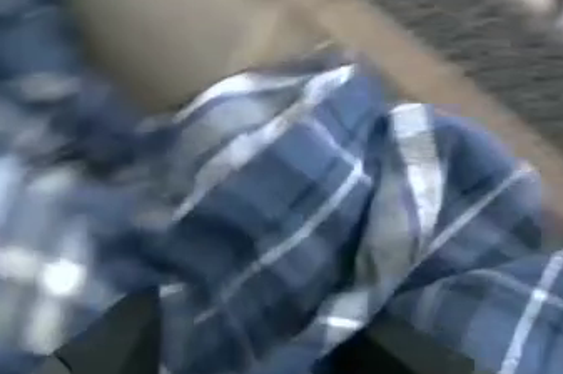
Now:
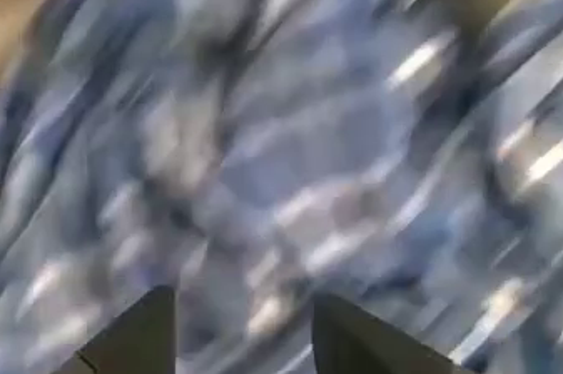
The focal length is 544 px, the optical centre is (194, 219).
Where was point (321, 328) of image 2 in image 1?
on the gripper
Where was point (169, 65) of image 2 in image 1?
out of view
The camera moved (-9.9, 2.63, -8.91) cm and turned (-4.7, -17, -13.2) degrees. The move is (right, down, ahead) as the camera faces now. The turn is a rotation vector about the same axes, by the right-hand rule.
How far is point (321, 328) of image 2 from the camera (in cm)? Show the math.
Match in image 1: it moves with the camera, so can't triangulate
Depth by eye ≈ 9.9 cm
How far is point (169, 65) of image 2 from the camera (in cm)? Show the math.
Match in image 1: out of view, so can't triangulate
Depth by eye ≈ 21.2 cm
